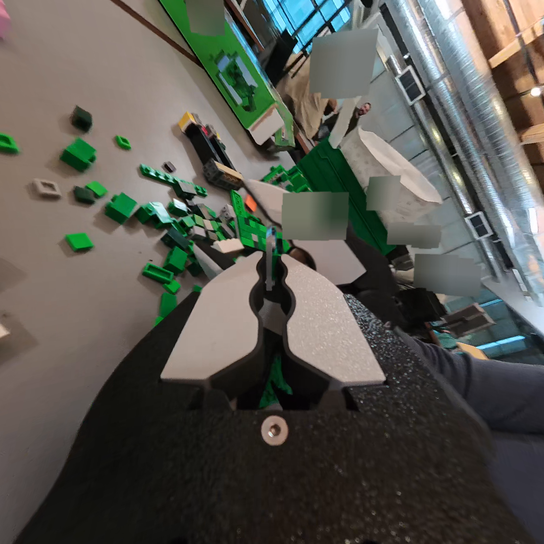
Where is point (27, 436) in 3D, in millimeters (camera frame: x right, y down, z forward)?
(-78, 53, 73)

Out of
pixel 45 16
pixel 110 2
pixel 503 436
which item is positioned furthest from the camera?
pixel 503 436

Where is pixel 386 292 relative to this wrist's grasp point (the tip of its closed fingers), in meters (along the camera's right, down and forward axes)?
(0.079, 0.023, 0.014)

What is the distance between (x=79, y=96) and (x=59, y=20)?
0.081m

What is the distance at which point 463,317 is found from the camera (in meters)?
2.080

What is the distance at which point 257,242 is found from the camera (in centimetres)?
23.4

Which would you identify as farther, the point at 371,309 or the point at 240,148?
the point at 240,148

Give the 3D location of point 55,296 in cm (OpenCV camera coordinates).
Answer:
(-9.1, 1.0, 9.5)

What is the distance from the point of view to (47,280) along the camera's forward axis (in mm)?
95

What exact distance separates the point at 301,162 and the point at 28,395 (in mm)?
517

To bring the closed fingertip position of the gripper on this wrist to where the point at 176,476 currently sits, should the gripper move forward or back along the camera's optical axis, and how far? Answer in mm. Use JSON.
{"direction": "back", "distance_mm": 101}

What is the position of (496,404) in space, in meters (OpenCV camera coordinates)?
(0.290, 0.171, 0.295)

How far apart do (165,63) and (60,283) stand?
0.343 m

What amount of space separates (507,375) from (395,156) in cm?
36.4

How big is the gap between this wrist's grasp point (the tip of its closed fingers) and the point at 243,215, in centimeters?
13.4

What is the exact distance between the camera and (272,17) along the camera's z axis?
4.342 m

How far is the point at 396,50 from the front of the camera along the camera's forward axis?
15.891 feet

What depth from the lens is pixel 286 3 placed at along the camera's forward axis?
172.25 inches

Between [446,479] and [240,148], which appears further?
[240,148]

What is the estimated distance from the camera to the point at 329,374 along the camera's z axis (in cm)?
6.5

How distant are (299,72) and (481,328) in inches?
99.48

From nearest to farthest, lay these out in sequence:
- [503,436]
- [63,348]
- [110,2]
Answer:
[63,348] < [110,2] < [503,436]

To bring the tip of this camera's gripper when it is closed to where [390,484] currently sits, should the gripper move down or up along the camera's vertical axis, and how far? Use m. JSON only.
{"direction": "down", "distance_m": 0.049}

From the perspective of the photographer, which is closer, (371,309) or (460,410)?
(460,410)

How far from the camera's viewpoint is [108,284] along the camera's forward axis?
0.114m

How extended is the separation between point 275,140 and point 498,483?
58.2 cm

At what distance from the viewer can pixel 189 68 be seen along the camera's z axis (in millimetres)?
364
